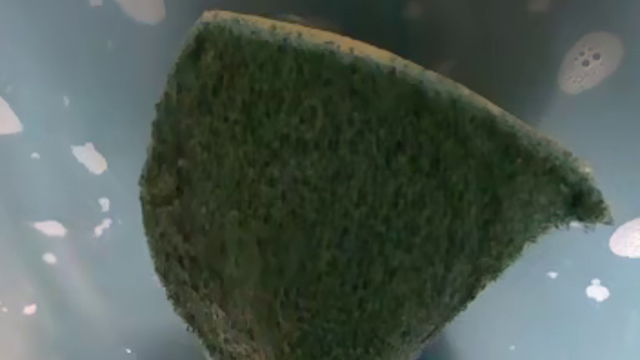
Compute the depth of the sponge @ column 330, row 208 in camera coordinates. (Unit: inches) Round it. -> roughly 3 in
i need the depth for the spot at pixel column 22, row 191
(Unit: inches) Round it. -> roughly 4 in
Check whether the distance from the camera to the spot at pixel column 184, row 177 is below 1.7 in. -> no
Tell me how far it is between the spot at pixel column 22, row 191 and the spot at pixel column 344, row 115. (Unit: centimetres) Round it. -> roughly 7 cm
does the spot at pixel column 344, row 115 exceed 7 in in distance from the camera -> no
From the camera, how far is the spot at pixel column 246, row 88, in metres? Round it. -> roughly 0.08 m
